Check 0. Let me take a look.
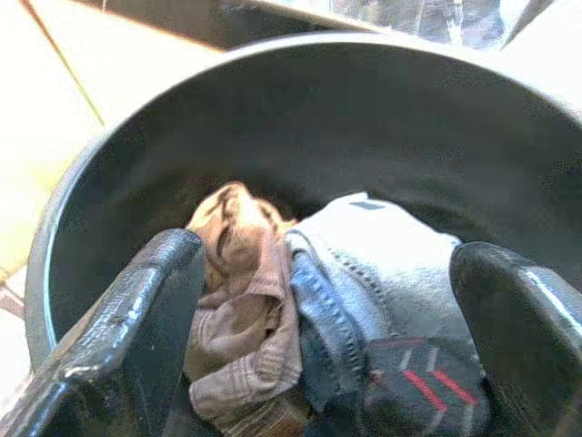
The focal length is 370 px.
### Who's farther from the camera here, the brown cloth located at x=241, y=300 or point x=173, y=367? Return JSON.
{"result": "brown cloth located at x=241, y=300"}

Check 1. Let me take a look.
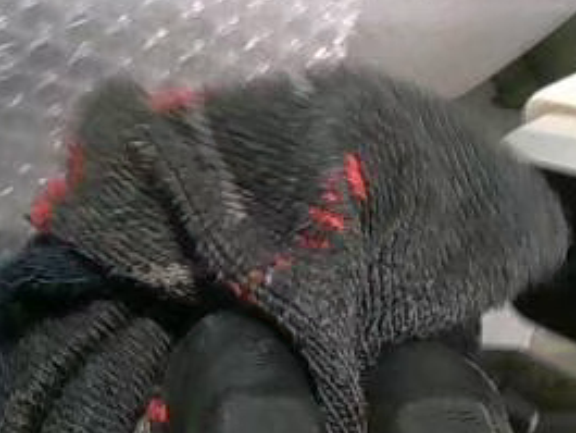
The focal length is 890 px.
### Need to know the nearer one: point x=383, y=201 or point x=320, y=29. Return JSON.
{"result": "point x=383, y=201"}

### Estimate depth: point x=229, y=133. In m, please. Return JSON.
{"result_m": 0.107}

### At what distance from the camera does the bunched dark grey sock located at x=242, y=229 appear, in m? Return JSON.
{"result_m": 0.096}

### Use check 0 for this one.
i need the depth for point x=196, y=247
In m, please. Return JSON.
{"result_m": 0.094}

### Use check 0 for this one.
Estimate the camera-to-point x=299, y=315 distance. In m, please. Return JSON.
{"result_m": 0.254}

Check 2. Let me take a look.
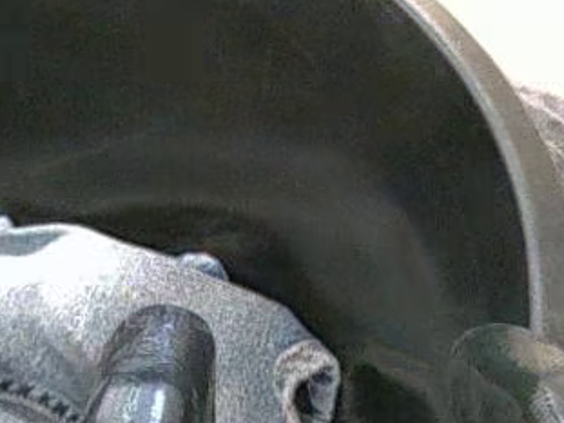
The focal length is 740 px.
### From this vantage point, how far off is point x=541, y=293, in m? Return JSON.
{"result_m": 0.122}

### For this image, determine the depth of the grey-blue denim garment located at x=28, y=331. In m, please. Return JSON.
{"result_m": 0.257}

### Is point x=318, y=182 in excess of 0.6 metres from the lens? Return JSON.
{"result": false}

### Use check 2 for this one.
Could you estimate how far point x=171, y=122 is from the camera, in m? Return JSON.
{"result_m": 0.268}

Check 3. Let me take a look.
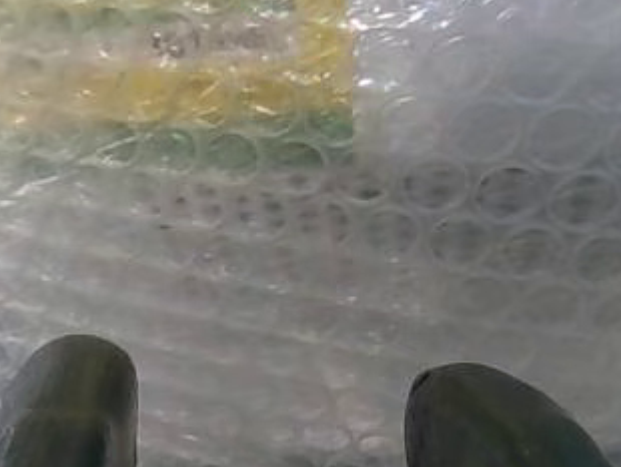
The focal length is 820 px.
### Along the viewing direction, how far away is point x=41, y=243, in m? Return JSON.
{"result_m": 0.144}

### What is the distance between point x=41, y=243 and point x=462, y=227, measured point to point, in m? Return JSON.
{"result_m": 0.074}

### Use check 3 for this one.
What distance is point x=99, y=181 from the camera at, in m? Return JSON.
{"result_m": 0.137}

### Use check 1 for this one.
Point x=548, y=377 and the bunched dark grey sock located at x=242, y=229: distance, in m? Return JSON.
{"result_m": 0.101}

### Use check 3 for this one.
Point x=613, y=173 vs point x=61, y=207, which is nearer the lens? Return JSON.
{"result": "point x=613, y=173"}

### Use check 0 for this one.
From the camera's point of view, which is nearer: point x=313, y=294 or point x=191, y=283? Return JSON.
{"result": "point x=191, y=283"}

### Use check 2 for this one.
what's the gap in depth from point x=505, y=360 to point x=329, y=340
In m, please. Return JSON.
{"result_m": 0.194}

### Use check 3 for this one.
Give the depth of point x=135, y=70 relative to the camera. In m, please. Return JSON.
{"result_m": 0.127}

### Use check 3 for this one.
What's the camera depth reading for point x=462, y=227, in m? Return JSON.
{"result_m": 0.123}

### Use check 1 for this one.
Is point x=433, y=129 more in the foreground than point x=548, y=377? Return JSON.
{"result": true}

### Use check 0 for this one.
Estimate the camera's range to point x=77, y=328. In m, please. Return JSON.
{"result_m": 0.063}

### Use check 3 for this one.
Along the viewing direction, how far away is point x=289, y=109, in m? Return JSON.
{"result_m": 0.123}

